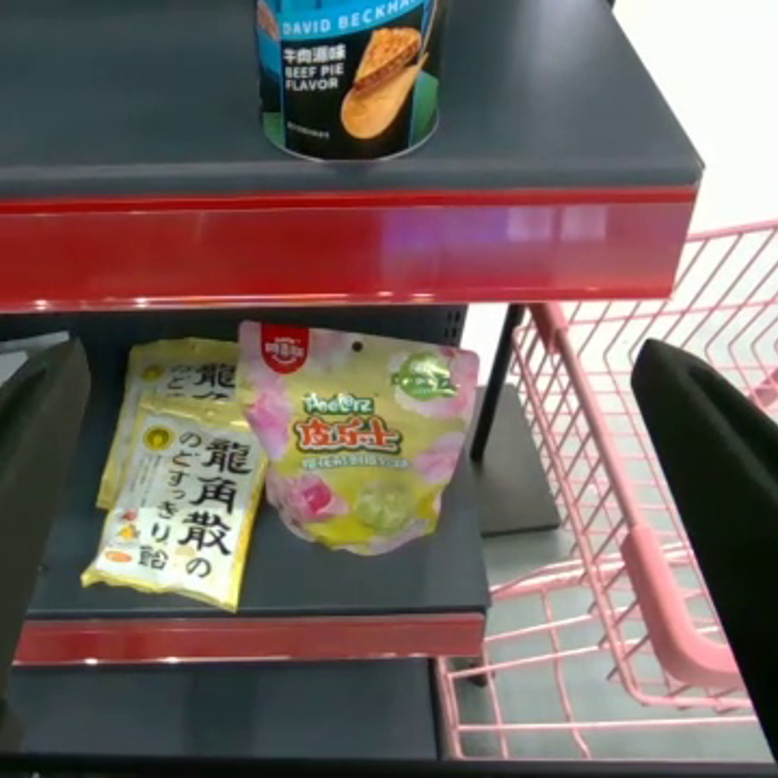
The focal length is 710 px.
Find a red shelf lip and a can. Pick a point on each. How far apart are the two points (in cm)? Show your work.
Red shelf lip: at (312, 638), depth ≈ 60.0 cm
Can: at (351, 52), depth ≈ 22.4 cm
Gap across the image ≈ 32.0 cm
Depth gap = 60.0 − 22.4 = 37.6 cm
Distance = √(gap across the image² + depth gap²) = √(32.0² + 37.6²) = 49.4 cm
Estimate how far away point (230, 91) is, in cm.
28.8
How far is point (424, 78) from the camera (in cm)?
24.1
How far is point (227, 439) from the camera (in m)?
0.657
